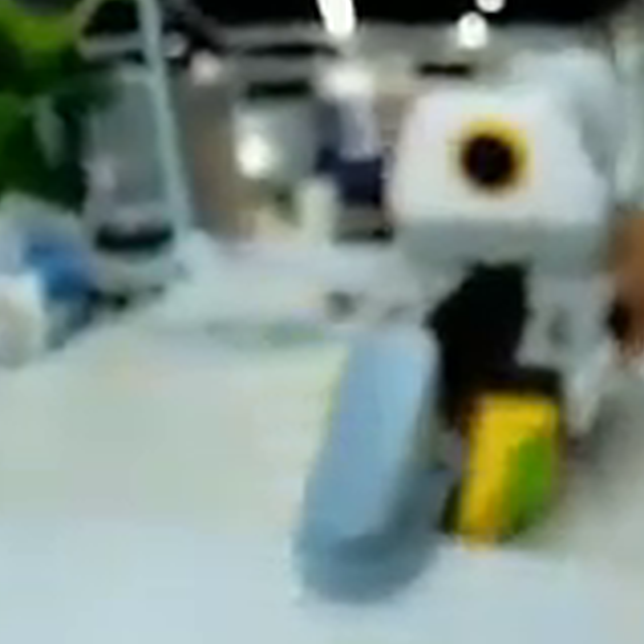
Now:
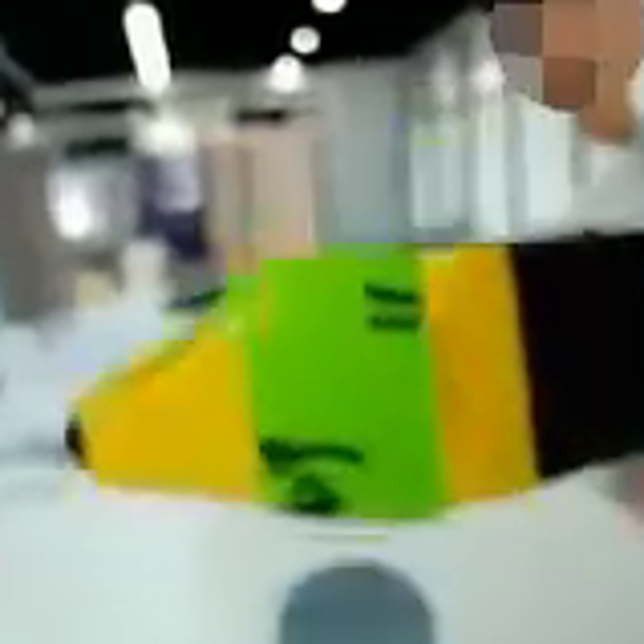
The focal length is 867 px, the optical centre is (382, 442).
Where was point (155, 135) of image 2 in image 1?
[338, 82]
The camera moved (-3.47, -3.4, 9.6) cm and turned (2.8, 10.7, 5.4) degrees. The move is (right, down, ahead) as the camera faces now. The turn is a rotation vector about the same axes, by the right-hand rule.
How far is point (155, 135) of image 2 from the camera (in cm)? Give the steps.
In image 1: (338, 82)
Lens distortion: too large to triangulate
Estimated depth ≈ 602.5 cm
